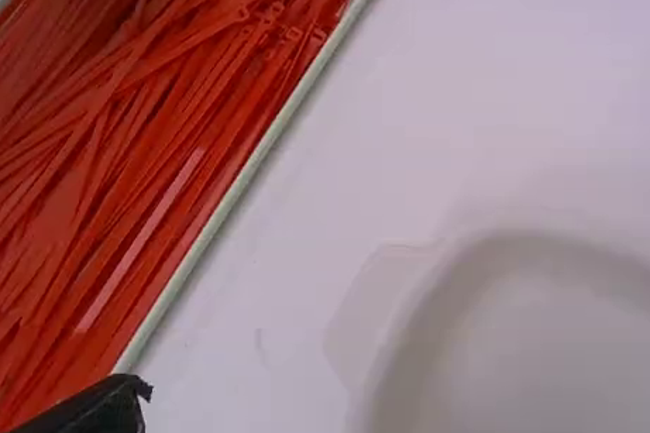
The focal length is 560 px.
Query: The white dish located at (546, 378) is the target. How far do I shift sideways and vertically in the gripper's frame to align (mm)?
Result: 59 mm to the right and 101 mm down
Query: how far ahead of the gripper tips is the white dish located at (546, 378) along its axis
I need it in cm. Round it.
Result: 11 cm
